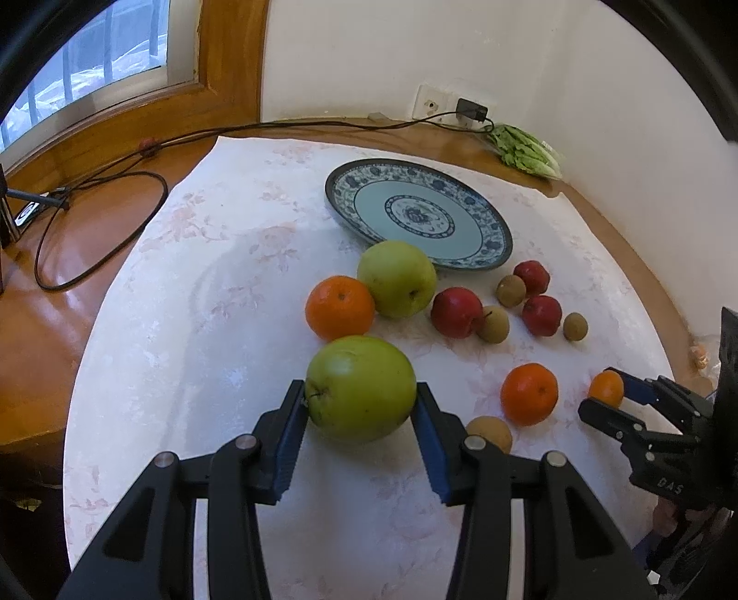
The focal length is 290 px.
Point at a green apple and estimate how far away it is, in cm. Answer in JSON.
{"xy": [360, 382], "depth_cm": 9.2}
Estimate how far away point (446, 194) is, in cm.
27.8
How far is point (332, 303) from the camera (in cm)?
13.8
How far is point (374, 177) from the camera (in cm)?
26.7
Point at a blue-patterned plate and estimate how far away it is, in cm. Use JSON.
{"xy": [385, 199], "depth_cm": 24.8}
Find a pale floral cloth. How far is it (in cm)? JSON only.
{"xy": [201, 338], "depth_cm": 14.0}
